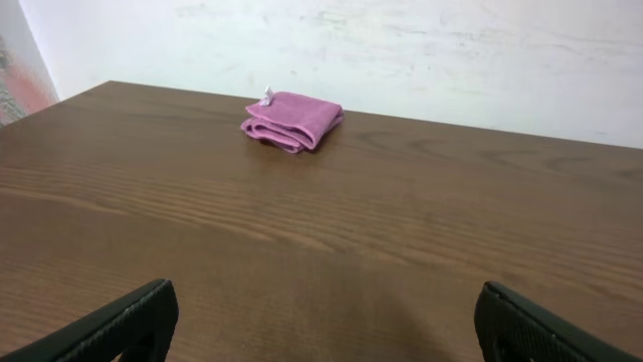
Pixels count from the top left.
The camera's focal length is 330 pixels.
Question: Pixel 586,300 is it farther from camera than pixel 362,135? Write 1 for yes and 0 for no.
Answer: 0

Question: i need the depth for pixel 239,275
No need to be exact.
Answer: ~0.29 m

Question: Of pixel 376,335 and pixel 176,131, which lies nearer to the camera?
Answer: pixel 376,335

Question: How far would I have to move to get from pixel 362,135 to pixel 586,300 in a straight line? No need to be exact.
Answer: ~0.35 m

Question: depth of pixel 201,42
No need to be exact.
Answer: ~0.64 m

